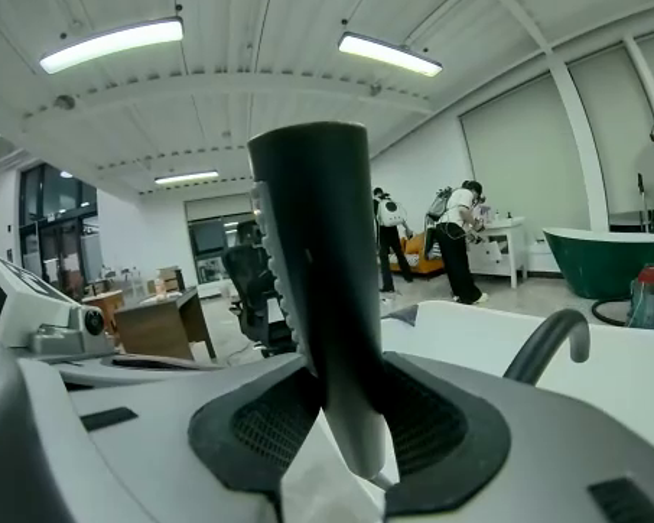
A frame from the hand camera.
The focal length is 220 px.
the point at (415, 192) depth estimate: 154.4 in.
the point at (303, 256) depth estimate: 2.4 in.
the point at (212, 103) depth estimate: 90.0 in.
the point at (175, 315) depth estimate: 52.3 in.
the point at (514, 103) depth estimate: 72.2 in.
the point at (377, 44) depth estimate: 53.2 in.
